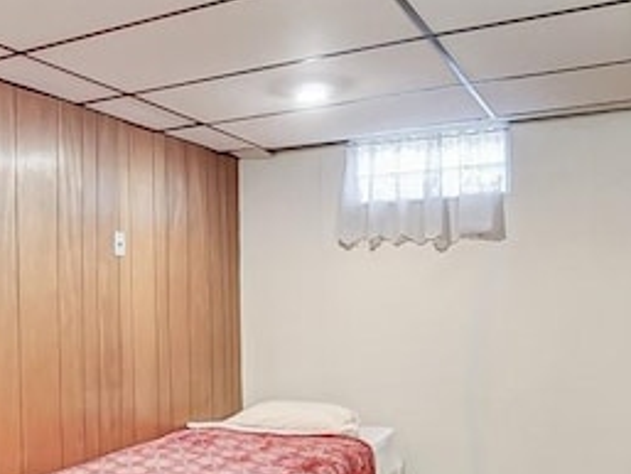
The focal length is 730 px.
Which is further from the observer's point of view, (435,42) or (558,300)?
(558,300)

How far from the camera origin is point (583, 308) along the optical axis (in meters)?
4.28

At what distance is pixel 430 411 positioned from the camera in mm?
4503

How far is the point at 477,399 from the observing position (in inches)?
174

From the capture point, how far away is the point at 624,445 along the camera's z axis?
415 cm

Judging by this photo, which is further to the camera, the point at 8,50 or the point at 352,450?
the point at 352,450

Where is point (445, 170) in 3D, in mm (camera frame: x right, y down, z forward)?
(735, -376, 4523)

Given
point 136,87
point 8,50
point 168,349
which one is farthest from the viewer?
point 168,349

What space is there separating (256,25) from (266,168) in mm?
2445

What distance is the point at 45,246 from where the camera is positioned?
10.8ft

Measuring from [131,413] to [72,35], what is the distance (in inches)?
82.8

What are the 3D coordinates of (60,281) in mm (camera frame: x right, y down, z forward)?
(-1247, 214, 3382)

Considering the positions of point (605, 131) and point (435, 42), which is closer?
point (435, 42)

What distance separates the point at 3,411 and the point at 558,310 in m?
3.04

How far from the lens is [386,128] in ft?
14.4

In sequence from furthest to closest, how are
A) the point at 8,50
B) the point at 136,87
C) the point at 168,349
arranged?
the point at 168,349 → the point at 136,87 → the point at 8,50

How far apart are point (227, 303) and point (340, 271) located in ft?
2.60

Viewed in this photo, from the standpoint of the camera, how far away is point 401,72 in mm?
3296

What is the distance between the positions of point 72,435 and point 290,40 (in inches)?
83.1

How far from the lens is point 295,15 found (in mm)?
2567

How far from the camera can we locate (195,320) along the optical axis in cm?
451

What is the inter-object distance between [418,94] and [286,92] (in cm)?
65

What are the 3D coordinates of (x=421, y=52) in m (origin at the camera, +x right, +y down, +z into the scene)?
(0.39, -0.72, 3.05)
